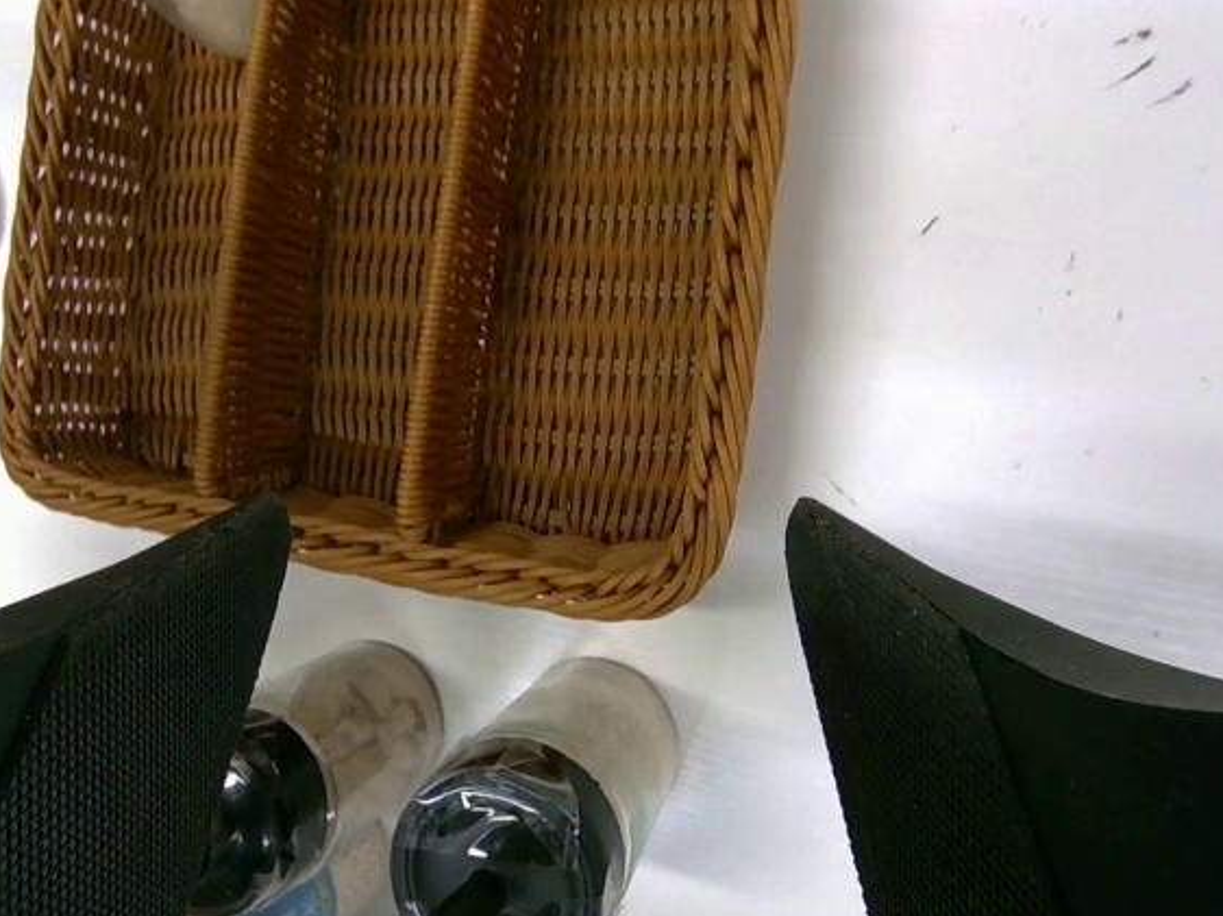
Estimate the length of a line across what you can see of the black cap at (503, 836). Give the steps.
Actual span ≈ 6.2 cm
Endpoints: (394, 836), (621, 836)
Apparent span = 621 − 394 = 227 px
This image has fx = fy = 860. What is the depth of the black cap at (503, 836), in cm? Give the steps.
Distance = focal length × actual span ÷ apparent span = 860 × 6.2 ÷ 227 = 23.5 cm
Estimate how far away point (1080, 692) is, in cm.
6.6
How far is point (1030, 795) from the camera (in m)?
0.070
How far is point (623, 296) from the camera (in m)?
0.320
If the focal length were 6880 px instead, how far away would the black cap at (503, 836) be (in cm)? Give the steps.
Distance = focal length × actual span ÷ apparent span = 6880 × 6.2 ÷ 227 = 187.9 cm
